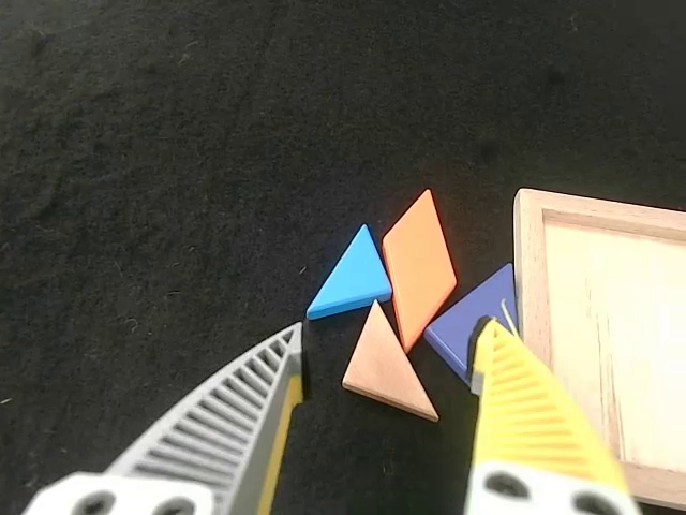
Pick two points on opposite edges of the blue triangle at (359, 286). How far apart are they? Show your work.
Physical span ≈ 2.2 cm
Opposite edges: (333, 269), (381, 301)
Span in the image = sqrt((381 - 333)^2 + (301 - 269)^2) = 58 px
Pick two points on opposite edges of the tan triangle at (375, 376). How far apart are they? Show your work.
Physical span ≈ 2.3 cm
Opposite edges: (350, 390), (408, 359)
Span in the image = sqrt((408 - 350)^2 + (390 - 359)^2) = 66 px
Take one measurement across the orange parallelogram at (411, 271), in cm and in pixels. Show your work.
Physical span ≈ 2.5 cm
Opposite edges: (389, 276), (451, 263)
Span in the image = sqrt((451 - 389)^2 + (276 - 263)^2) = 63 px
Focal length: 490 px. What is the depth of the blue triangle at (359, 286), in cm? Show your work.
Depth = focal length * physical span / span in the image = 490 * 2.2 / 58 = 18.6 cm
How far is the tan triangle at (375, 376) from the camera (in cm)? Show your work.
Depth = focal length * physical span / span in the image = 490 * 2.3 / 66 = 17.1 cm
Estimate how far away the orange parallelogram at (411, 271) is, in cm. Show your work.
Depth = focal length * physical span / span in the image = 490 * 2.5 / 63 = 19.4 cm
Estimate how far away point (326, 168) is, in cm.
22.7
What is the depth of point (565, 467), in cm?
8.1
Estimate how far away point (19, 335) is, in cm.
18.3
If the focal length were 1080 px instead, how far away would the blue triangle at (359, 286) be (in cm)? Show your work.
Depth = focal length * physical span / span in the image = 1080 * 2.2 / 58 = 41.0 cm
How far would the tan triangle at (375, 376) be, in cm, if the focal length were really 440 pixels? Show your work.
Depth = focal length * physical span / span in the image = 440 * 2.3 / 66 = 15.3 cm
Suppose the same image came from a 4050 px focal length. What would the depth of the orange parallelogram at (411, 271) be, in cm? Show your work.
Depth = focal length * physical span / span in the image = 4050 * 2.5 / 63 = 160.7 cm
